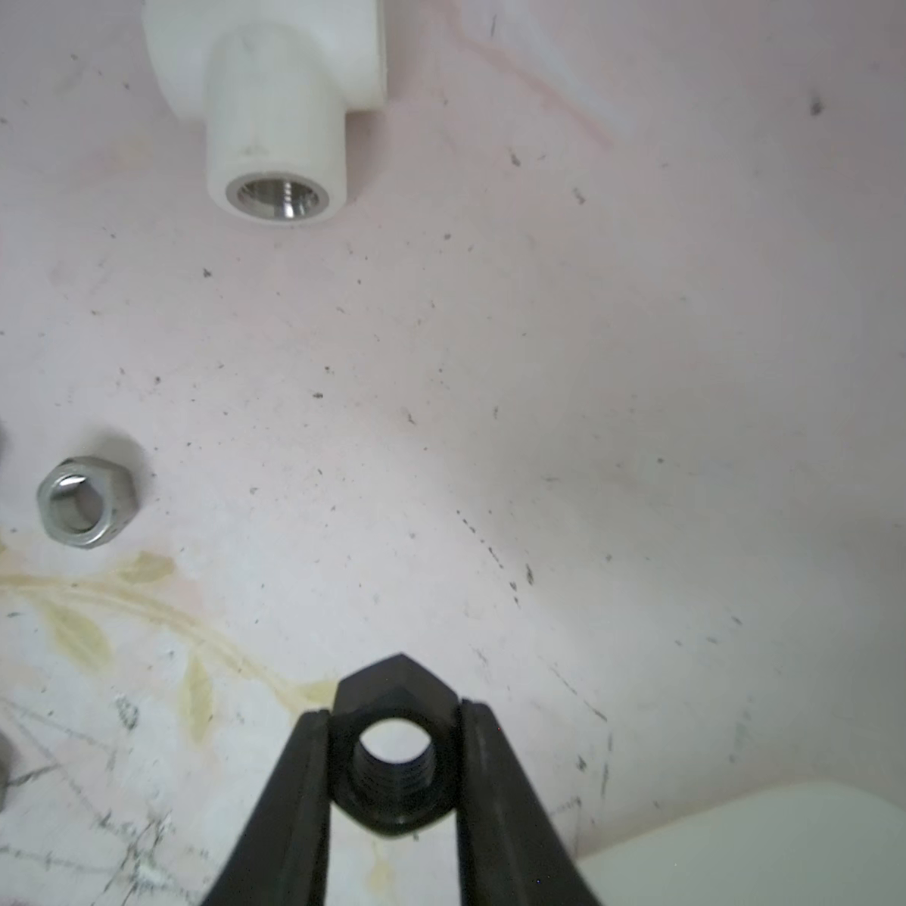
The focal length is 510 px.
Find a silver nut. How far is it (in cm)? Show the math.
Pixel: (85, 493)
Edges: (81, 457), (93, 546)
Apparent span = √((93 - 81)² + (546 - 457)²) = 90 px
True span ≈ 2.6 cm
Distance = focal length · true span / apparent span = 510 · 2.6 / 90 = 14.7 cm
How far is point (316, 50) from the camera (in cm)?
13.9
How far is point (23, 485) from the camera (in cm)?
17.1
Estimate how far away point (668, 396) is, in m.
0.163
